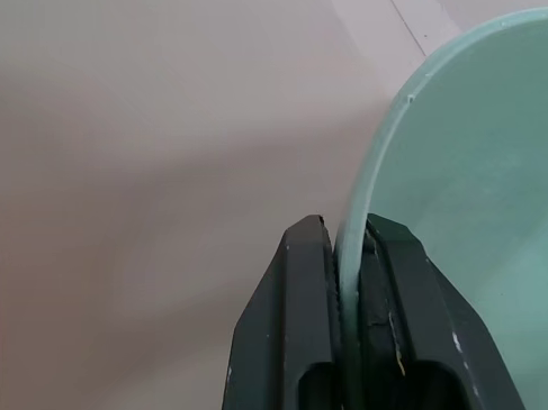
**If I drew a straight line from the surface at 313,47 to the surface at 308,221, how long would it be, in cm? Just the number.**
12.5

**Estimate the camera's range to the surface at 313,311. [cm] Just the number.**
6.3

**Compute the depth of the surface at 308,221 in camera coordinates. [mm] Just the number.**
80

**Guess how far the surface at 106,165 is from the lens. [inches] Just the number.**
5.6

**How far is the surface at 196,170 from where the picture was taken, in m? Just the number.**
0.147

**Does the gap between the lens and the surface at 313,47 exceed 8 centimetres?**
yep

